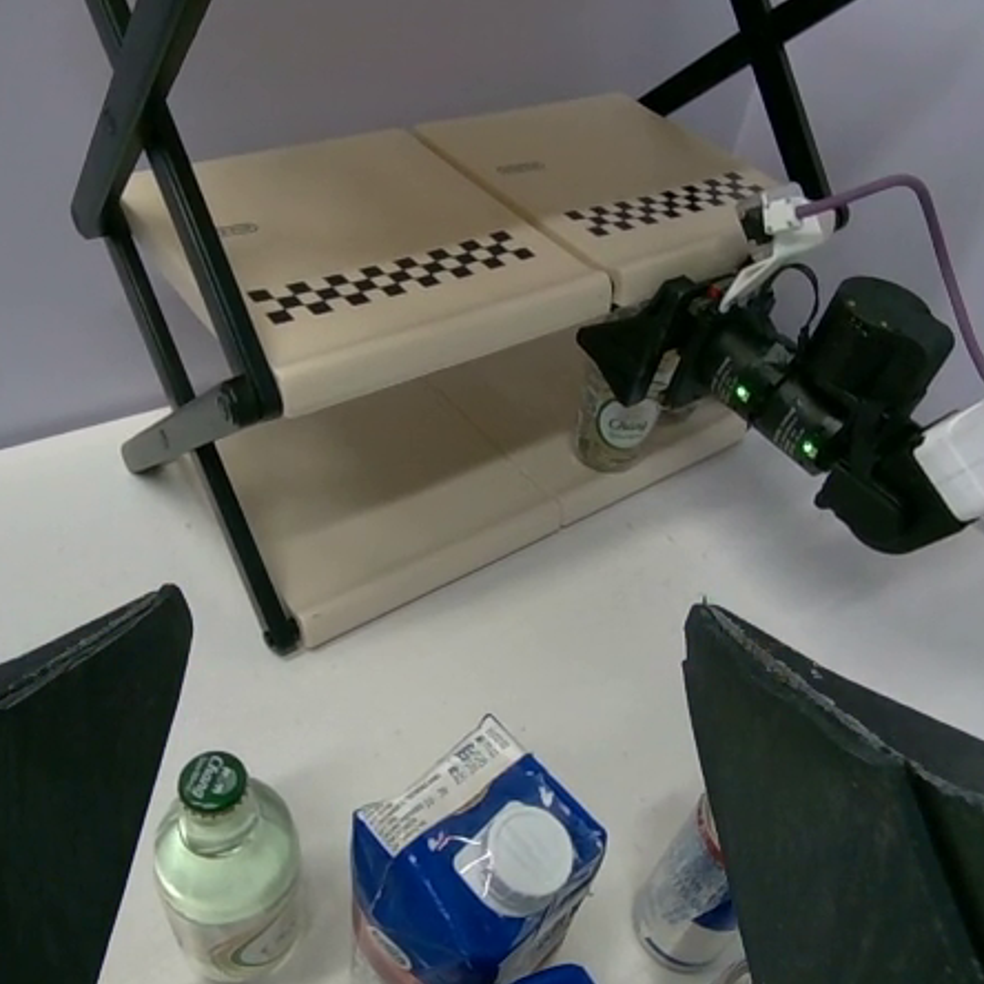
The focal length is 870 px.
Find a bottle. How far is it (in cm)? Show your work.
Position in the image: (229, 843)
Edge pixels: (156, 866), (298, 866)
Apparent span = 298 - 156 = 142 px
Physical span ≈ 6.1 cm
Distance = focal length × physical span / apparent span = 870 × 6.1 / 142 = 37.4 cm
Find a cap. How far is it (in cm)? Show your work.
Position in the image: (213, 776)
Edge pixels: (180, 783), (247, 783)
Apparent span = 247 - 180 = 67 px
Physical span ≈ 2.6 cm
Distance = focal length × physical span / apparent span = 870 × 2.6 / 67 = 33.8 cm
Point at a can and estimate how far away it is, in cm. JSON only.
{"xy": [685, 920], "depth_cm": 44.0}
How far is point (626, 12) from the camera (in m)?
0.765
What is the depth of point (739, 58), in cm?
68.2
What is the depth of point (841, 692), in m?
0.101
